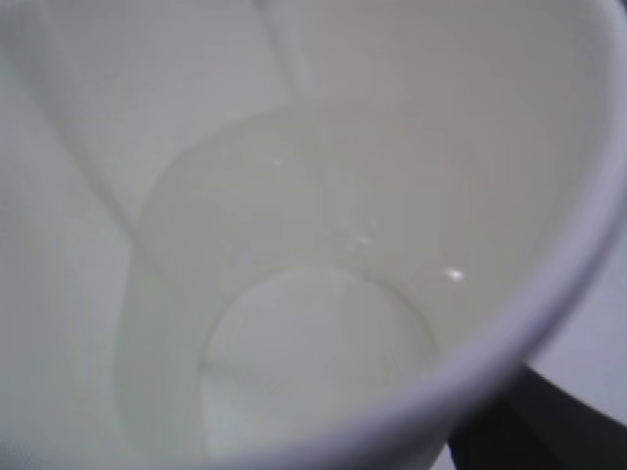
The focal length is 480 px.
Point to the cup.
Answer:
[550, 293]

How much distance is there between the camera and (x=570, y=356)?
278 mm

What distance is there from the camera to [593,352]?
0.277 meters

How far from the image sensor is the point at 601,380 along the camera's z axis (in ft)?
0.873
